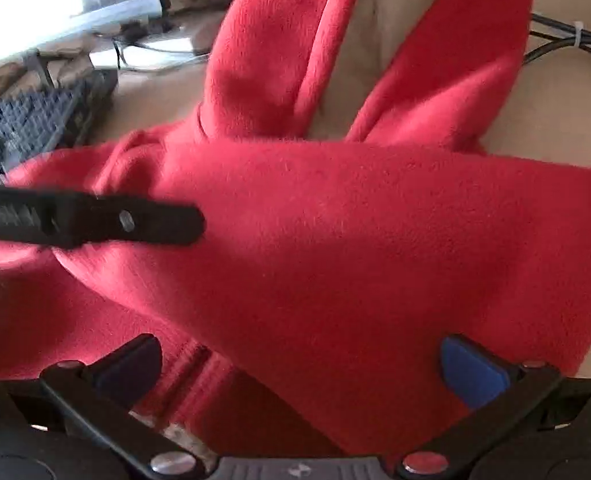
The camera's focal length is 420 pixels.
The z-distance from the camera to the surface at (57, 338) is 20.6 centimetres.
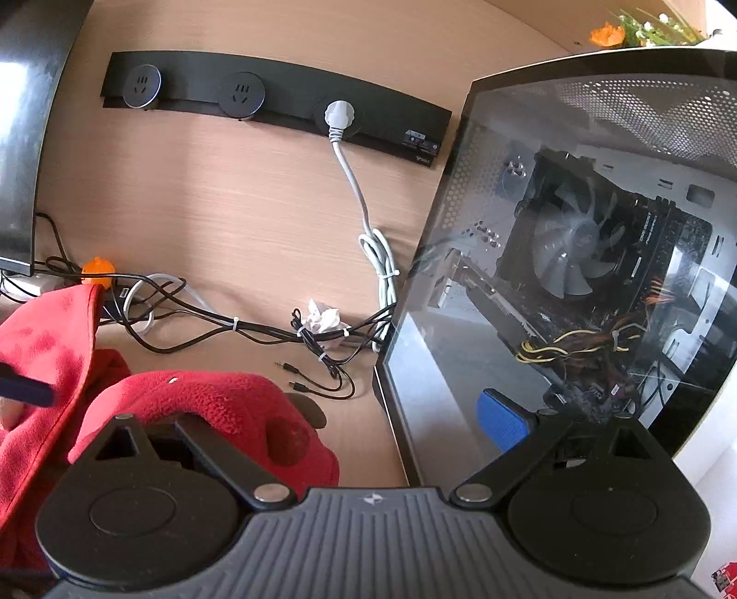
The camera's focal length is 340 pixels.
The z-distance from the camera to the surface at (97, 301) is 27.8 centimetres.
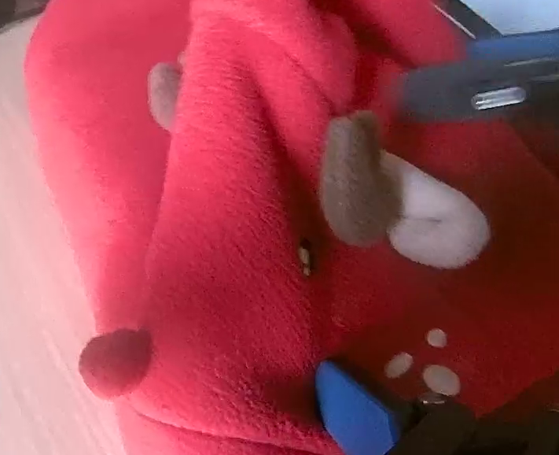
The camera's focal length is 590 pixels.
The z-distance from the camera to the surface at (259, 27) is 16.5 centimetres.
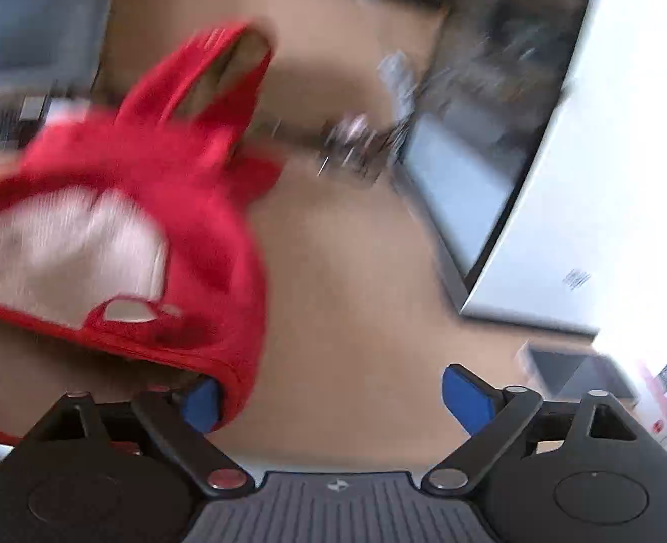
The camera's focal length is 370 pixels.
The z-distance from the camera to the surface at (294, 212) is 42.1 centimetres.
